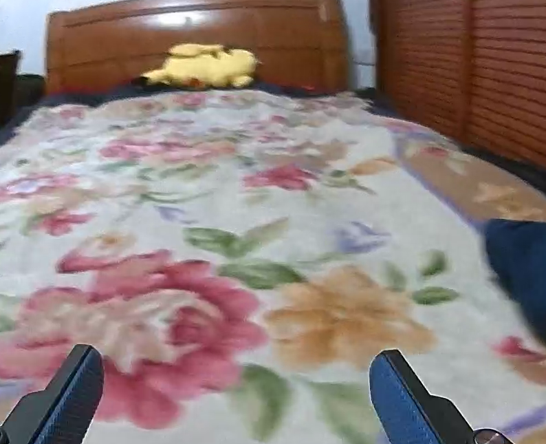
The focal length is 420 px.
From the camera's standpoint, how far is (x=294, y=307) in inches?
15.79

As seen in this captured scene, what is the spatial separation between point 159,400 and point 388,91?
1.61 m

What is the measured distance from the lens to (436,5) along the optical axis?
111.7 cm

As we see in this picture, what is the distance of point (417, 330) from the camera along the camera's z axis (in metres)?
0.37

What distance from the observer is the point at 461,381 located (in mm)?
293

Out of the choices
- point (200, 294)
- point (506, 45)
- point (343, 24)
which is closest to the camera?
point (200, 294)

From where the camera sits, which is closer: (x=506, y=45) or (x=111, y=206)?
(x=111, y=206)

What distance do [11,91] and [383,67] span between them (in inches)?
61.89

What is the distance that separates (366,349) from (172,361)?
0.535 ft

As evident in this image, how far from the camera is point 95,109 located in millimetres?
1561

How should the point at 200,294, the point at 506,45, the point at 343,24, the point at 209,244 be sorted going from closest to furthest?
1. the point at 200,294
2. the point at 209,244
3. the point at 506,45
4. the point at 343,24

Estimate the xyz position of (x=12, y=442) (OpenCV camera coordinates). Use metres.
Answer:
(-0.051, 0.044, 0.064)

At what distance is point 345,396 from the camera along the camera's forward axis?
0.947 ft

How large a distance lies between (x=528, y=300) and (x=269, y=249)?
0.30 metres

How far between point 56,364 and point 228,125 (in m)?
1.09

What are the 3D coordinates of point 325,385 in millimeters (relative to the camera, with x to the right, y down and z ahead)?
(41, 123, 302)

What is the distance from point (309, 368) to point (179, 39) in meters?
1.85

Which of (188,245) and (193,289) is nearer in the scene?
(193,289)

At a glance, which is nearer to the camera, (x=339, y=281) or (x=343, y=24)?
(x=339, y=281)

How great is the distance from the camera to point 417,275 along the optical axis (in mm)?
452

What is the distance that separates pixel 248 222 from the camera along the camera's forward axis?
0.59 metres

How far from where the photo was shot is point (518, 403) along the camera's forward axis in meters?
0.26

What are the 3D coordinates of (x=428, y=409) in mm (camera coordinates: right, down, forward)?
(37, 42, 86)
